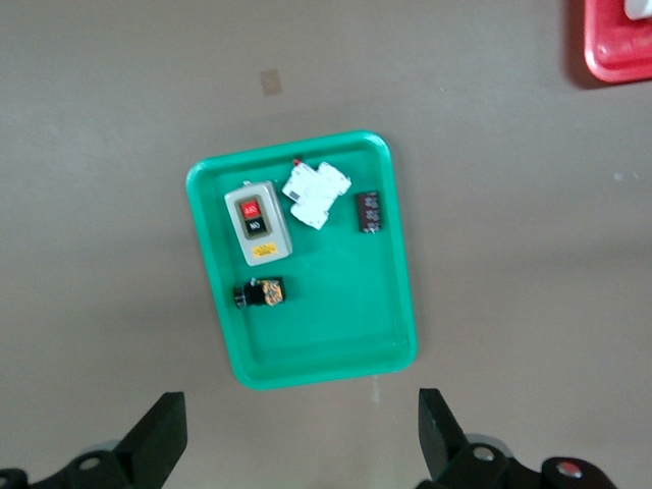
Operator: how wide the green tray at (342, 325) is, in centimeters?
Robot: About 26.1 cm, judging by the image.
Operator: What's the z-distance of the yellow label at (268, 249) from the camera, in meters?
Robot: It's roughly 0.495 m from the lens.
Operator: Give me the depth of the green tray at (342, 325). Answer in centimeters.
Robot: 57.1 cm.
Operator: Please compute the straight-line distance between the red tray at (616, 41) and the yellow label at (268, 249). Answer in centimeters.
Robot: About 48.7 cm apart.
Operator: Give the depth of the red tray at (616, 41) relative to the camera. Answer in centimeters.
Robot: The red tray at (616, 41) sits about 46.7 cm away.
